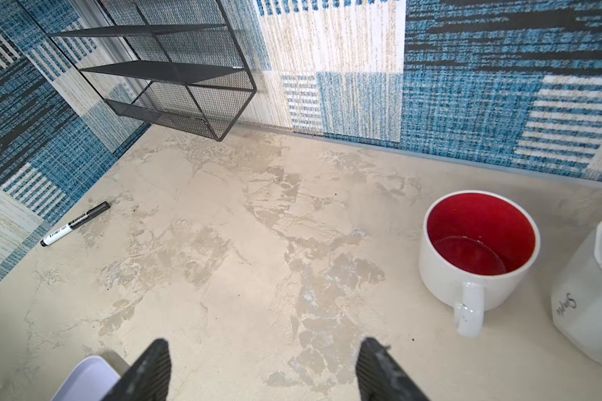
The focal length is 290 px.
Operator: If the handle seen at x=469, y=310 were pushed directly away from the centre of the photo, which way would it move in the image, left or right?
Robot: Right
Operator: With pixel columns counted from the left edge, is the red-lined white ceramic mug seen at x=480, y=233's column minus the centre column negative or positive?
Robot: Positive
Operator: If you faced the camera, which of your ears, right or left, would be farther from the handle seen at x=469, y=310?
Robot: Right
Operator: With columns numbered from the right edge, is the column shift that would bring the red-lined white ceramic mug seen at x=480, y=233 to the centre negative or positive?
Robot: Positive
